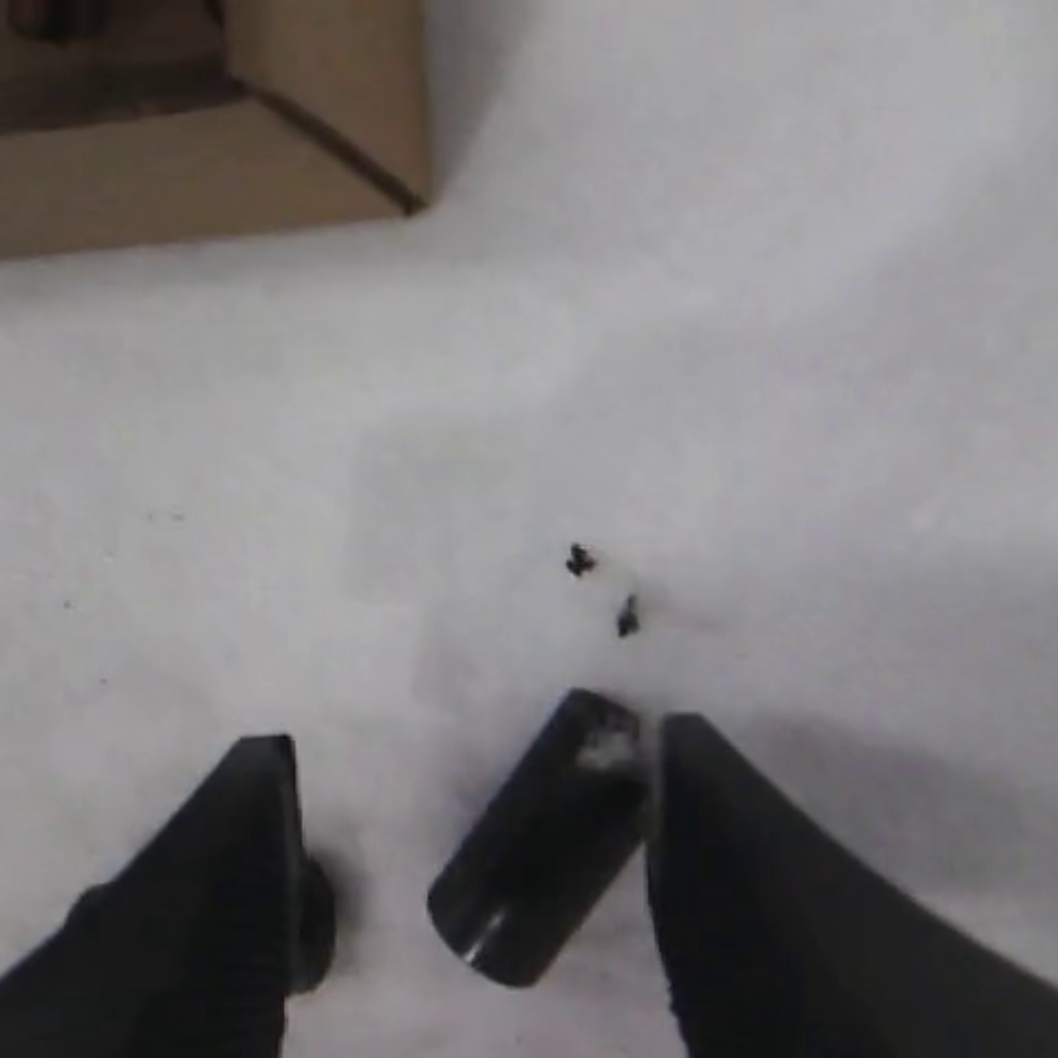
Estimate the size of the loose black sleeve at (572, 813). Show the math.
Physical span ≈ 3.6 cm
Edges: (467, 962), (640, 717)
Span in the image = √((640 − 467)² + (962 − 717)²) = 300 px
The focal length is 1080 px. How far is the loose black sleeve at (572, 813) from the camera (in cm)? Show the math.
Distance from the camera = focal length × physical span / span in the image = 1080 × 3.6 / 300 = 13.0 cm
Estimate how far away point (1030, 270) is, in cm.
12.5
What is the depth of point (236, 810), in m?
0.099
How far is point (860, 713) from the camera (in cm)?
13.2
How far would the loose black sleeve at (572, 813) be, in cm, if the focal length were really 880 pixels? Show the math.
Distance from the camera = focal length × physical span / span in the image = 880 × 3.6 / 300 = 10.6 cm
